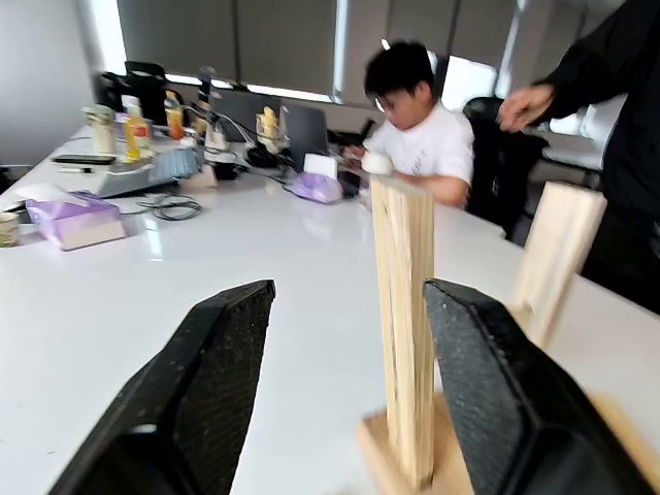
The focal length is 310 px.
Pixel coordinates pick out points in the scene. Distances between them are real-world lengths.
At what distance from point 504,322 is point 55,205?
650 mm

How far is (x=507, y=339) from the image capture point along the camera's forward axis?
6.2 centimetres

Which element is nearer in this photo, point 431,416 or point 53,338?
point 431,416

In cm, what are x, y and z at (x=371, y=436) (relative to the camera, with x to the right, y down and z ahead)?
(2.6, 14.1, 26.1)

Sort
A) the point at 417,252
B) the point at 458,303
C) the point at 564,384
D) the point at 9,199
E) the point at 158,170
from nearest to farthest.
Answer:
the point at 564,384 < the point at 458,303 < the point at 417,252 < the point at 9,199 < the point at 158,170

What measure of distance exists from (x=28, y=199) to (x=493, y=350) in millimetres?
704

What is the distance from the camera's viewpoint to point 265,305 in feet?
0.31

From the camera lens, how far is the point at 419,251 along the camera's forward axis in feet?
0.53

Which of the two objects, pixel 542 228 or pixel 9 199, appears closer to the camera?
pixel 542 228

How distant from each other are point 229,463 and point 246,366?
21 mm

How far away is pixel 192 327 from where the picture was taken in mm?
66

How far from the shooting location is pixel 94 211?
512mm

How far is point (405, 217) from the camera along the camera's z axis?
154mm

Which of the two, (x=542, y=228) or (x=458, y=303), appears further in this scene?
(x=542, y=228)

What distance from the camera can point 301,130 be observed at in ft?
3.25

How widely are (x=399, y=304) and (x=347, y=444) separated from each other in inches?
6.57

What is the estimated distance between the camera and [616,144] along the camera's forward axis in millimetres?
798

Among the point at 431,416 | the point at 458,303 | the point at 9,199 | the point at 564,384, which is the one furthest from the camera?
the point at 9,199

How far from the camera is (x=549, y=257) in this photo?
24.2 centimetres

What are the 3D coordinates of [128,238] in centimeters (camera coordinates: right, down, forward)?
(-38.2, -5.2, 56.3)

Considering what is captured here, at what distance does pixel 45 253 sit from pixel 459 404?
0.64 meters

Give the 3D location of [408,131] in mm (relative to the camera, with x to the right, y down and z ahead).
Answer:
(257, -515, 1185)

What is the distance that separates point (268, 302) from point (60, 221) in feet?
1.86
